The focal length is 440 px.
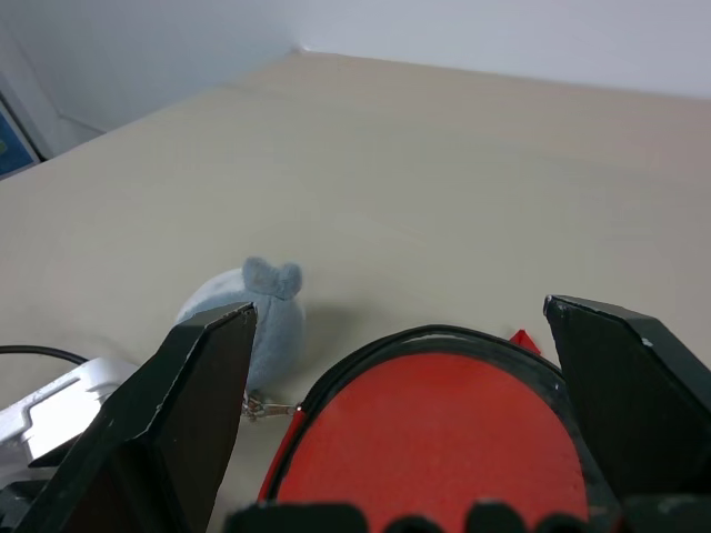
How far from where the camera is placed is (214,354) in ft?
0.249

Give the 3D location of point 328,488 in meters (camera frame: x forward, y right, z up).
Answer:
(0.204, -0.010, -0.104)

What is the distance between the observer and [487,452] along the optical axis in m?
0.201

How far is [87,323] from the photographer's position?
0.359m

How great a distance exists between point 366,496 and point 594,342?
5.89 inches

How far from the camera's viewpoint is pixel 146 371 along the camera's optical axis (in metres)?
0.066

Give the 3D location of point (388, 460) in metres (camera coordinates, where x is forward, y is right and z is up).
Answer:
(0.209, 0.018, -0.093)

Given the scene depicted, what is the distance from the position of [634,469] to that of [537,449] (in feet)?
0.472

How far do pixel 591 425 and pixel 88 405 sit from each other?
0.174 meters

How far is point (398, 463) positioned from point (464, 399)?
5.3cm

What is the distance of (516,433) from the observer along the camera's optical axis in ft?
0.671

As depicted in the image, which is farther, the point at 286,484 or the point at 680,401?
the point at 286,484

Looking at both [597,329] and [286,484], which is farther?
[286,484]

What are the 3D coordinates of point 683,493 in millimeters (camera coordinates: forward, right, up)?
(61, 47, -32)

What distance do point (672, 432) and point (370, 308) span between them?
258 mm

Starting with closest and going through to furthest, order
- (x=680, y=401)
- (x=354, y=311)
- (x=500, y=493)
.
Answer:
(x=680, y=401) → (x=500, y=493) → (x=354, y=311)

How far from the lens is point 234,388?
8.6cm

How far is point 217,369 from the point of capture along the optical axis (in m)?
0.077

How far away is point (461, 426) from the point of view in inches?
8.36

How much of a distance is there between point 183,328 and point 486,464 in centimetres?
17.1

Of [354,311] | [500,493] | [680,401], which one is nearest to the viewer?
[680,401]

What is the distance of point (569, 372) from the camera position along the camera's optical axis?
0.298ft

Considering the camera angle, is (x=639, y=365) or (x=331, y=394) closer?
(x=639, y=365)
